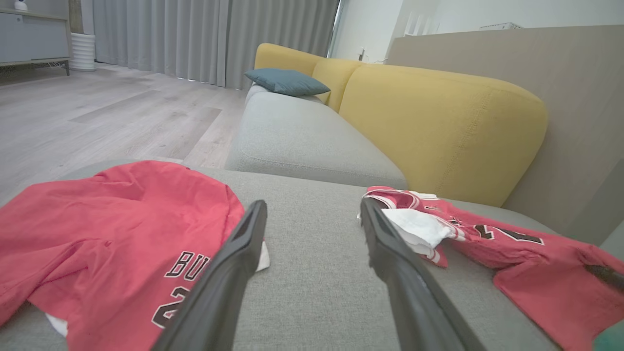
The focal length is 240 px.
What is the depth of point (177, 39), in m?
3.016
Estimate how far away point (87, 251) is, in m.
0.190
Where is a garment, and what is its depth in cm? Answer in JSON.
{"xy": [568, 301], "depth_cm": 27.2}
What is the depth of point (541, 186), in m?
0.709
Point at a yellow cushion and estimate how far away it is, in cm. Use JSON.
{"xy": [454, 123], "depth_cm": 67.3}
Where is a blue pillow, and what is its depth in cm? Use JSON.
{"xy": [286, 82], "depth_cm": 161.8}
